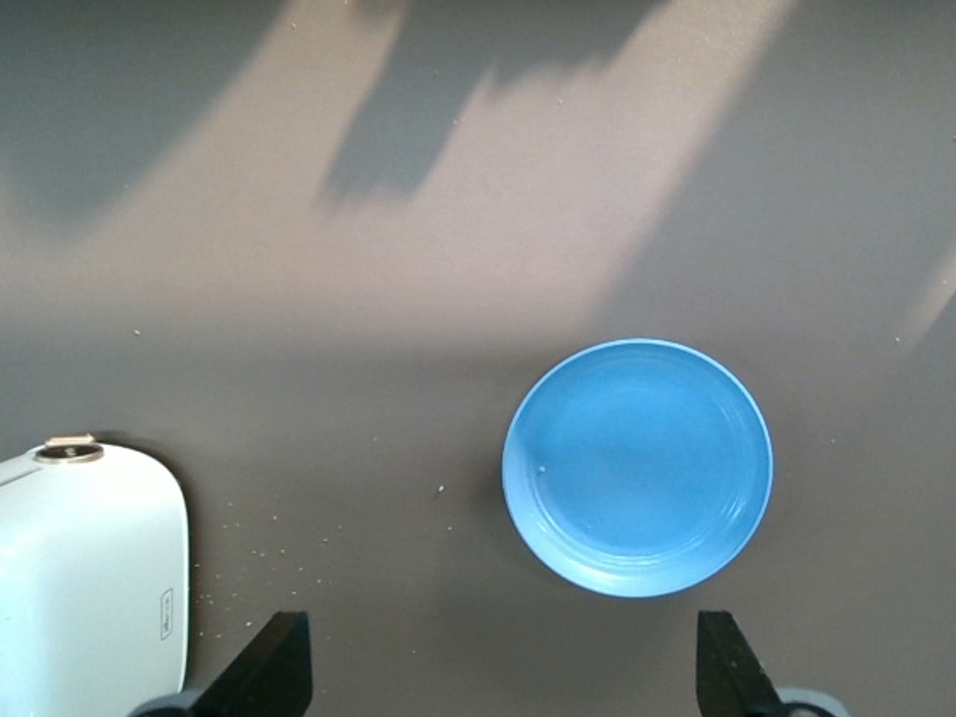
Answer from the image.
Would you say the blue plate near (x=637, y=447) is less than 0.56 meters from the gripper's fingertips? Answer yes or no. Yes
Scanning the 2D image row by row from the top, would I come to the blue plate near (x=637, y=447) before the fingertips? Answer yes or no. Yes
